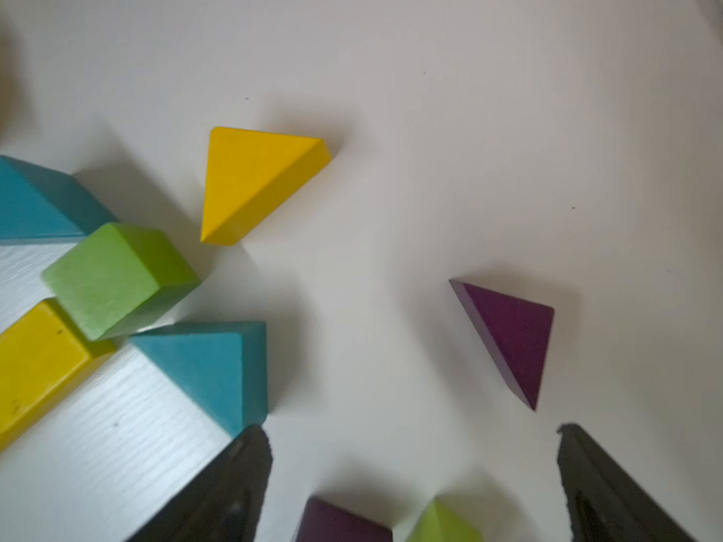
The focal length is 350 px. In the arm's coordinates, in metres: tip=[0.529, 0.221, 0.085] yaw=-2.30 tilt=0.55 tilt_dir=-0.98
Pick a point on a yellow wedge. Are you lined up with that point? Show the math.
Yellow wedge: at (253, 181)
Going straight down, the gripper lands at: (387, 375)
Error right in the image ~ -0.056 m
Error up in the image ~ 0.079 m
Image right, in the arm's axes = (cos(yaw), sin(yaw)) = (cos(-2.30), sin(-2.30)) = (-0.666, -0.746)
Image up, in the arm's axes = (-sin(yaw), cos(yaw)) = (0.746, -0.666)
Move = error right * image right + error up * image up = -0.056 * (-0.666, -0.746) + 0.079 * (0.746, -0.666) = (0.096, -0.011) m
Target = tip + move = (0.529, 0.221) + (0.096, -0.011) = (0.625, 0.210) m
Distance to move = sqrt(0.096**2 + (-0.011)**2) = 0.097 m
Lined up (within 0.02 m)? 0.097 >= 0.02, so no
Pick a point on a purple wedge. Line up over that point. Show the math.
Purple wedge: at (507, 339)
Going straight down, the gripper lands at: (387, 375)
Error right in the image ~ 0.046 m
Error up in the image ~ 0.020 m
Image right, in the arm's axes = (cos(yaw), sin(yaw)) = (cos(-2.30), sin(-2.30)) = (-0.666, -0.746)
Image up, in the arm's axes = (-sin(yaw), cos(yaw)) = (0.746, -0.666)
Move = error right * image right + error up * image up = 0.046 * (-0.666, -0.746) + 0.020 * (0.746, -0.666) = (-0.016, -0.048) m
Target = tip + move = (0.529, 0.221) + (-0.016, -0.048) = (0.513, 0.173) m
Distance to move = sqrt((-0.016)**2 + (-0.048)**2) = 0.051 m
Already lined up (within 0.02 m)? 0.051 >= 0.02, so no
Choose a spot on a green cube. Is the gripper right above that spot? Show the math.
Green cube: at (118, 277)
Going straight down, the gripper lands at: (387, 375)
Error right in the image ~ -0.103 m
Error up in the image ~ 0.043 m
Image right, in the arm's axes = (cos(yaw), sin(yaw)) = (cos(-2.30), sin(-2.30)) = (-0.666, -0.746)
Image up, in the arm's axes = (-sin(yaw), cos(yaw)) = (0.746, -0.666)
Move = error right * image right + error up * image up = -0.103 * (-0.666, -0.746) + 0.043 * (0.746, -0.666) = (0.101, 0.048) m
Target = tip + move = (0.529, 0.221) + (0.101, 0.048) = (0.630, 0.269) m
Distance to move = sqrt(0.101**2 + 0.048**2) = 0.112 m
Lined up (within 0.02 m)? 0.112 >= 0.02, so no
